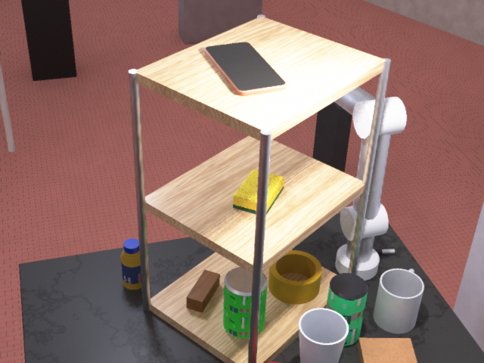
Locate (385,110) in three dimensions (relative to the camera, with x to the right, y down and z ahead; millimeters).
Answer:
(245, -122, 1229)

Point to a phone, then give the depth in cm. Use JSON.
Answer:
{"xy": [244, 69], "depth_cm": 106.2}

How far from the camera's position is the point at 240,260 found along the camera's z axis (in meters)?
1.09

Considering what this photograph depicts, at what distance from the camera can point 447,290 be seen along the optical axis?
242.2 cm

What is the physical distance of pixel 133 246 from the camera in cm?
133.6

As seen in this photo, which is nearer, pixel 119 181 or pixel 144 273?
pixel 144 273

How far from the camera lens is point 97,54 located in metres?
3.84

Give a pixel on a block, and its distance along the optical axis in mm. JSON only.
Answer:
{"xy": [203, 291], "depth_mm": 1317}

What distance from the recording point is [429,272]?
8.184ft

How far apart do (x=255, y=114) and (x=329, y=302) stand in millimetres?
428

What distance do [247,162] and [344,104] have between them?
212 mm

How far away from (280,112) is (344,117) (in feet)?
5.49

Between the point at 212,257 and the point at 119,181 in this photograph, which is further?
the point at 119,181

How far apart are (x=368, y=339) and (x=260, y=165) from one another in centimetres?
47.3

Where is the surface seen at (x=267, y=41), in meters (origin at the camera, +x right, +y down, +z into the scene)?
(0.041, -0.226, 1.166)

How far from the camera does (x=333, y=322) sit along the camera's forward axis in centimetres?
119.9

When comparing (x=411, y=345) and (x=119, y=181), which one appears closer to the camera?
(x=411, y=345)

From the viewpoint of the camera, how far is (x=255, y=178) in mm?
1212

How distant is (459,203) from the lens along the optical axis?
2835 millimetres
